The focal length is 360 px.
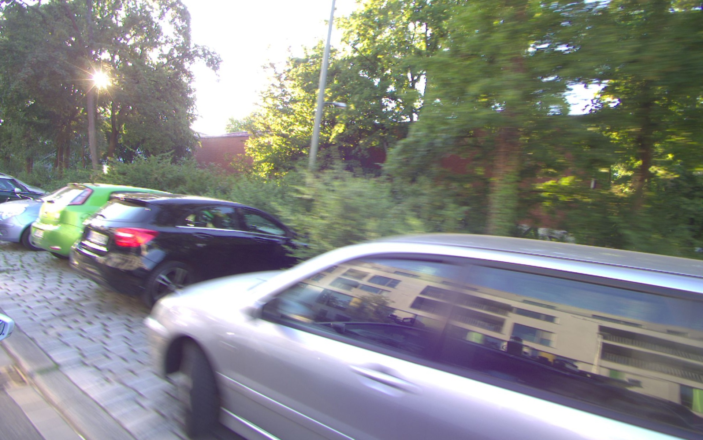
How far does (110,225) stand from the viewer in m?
4.43

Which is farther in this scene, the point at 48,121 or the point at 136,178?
the point at 48,121

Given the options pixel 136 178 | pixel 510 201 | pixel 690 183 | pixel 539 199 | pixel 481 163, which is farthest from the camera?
pixel 690 183

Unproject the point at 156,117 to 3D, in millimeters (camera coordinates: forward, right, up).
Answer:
(18347, -9956, 5474)

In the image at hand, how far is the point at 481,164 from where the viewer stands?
7.87 m

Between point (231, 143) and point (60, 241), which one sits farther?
point (231, 143)

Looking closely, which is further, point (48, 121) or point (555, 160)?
point (48, 121)

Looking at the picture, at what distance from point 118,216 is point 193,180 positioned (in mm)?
8157

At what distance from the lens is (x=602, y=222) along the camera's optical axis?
5568mm

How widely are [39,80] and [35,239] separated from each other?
10491 mm

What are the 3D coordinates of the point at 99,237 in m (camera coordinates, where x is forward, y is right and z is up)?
(4.51, -3.16, -0.09)

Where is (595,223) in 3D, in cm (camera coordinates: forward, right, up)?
(538, 361, 8)

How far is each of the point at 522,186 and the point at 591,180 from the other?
8.87 ft

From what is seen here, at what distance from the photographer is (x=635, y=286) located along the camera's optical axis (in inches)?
49.4

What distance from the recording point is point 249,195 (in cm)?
983

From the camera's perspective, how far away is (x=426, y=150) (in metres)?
6.15

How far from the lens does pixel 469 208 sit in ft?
21.5

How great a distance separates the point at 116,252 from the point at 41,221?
342 centimetres

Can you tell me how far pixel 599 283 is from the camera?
133 cm

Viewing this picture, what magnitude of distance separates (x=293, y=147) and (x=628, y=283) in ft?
68.8

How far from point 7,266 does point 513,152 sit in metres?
8.31

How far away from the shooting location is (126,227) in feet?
14.2

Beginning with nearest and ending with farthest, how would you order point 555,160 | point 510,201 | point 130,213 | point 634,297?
point 634,297, point 130,213, point 510,201, point 555,160
